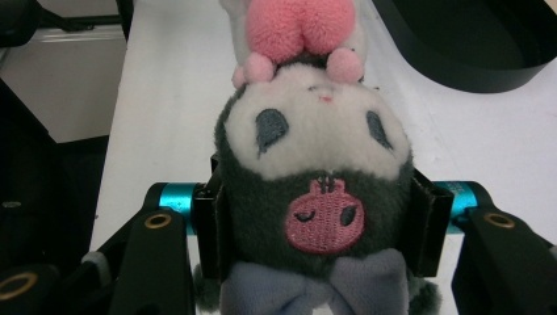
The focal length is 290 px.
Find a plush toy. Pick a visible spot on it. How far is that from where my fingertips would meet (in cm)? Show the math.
Where the fingertips would meet: at (300, 173), depth ≈ 11.2 cm
Plush toy: at (283, 29), depth ≈ 6.2 cm
Forward = object depth - fingertip depth = 6.2 - 11.2 = -5.0 cm
Right of the fingertips ≈ -0.8 cm
Down from the fingertips ≈ -3.4 cm
Distance = √(forward² + right² + down²) = √((-5.0)² + (-0.8)² + (-3.4)²) = 6.1 cm
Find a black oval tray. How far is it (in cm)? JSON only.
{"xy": [478, 43], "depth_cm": 31.1}
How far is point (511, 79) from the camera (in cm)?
26.0
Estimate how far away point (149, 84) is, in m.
0.291
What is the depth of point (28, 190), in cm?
30.0
